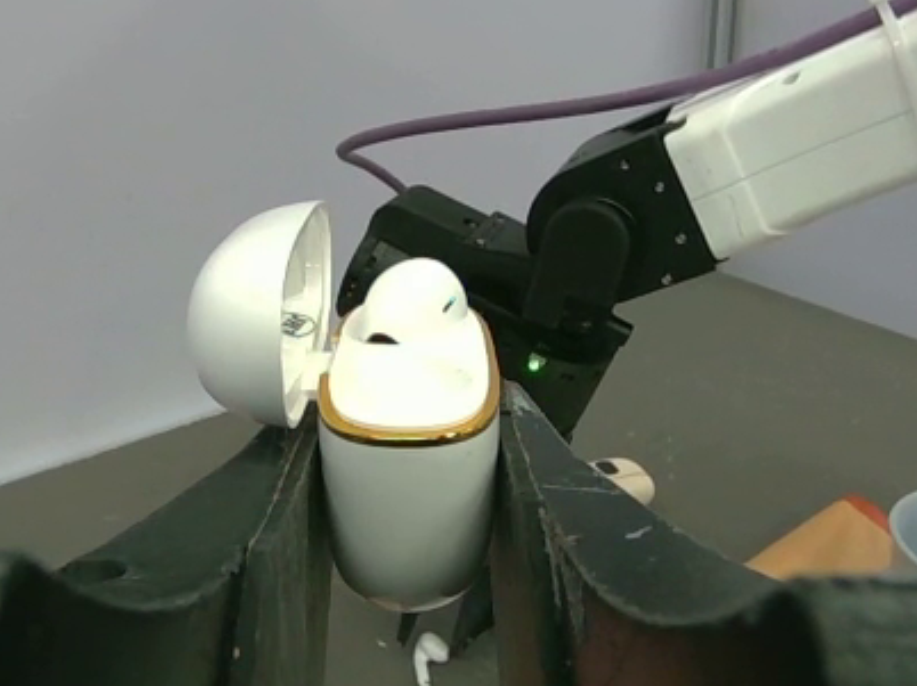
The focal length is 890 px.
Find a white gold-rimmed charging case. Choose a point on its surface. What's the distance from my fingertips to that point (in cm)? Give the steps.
Where the fingertips would meet: pixel (412, 403), depth ≈ 14.9 cm
White gold-rimmed charging case: pixel (407, 411), depth ≈ 10.3 cm
Ahead = object depth - fingertip depth = 10.3 - 14.9 = -4.6 cm
Right of the fingertips ≈ -0.1 cm
Down from the fingertips ≈ -0.5 cm
Total distance = √(ahead² + right² + down²) = √((-4.6)² + (-0.1)² + (-0.5)²) = 4.6 cm
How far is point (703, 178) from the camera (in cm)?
32.3
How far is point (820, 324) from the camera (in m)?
0.84
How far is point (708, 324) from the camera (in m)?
0.86
